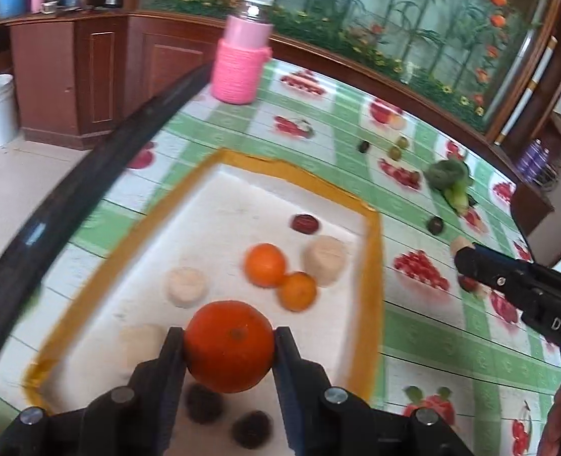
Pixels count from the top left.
> Range to the tray at (375, 262)? [mm] Return JSON.
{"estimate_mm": 272}
> Depth reading at pixel (43, 365)? [mm] Return JSON.
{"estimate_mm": 125}
> How far off is pixel (418, 69) from whoever took this picture? [mm] Return JSON.
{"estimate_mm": 1204}
> depth of pixel (299, 115)
[mm] Return JSON.
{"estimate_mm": 523}
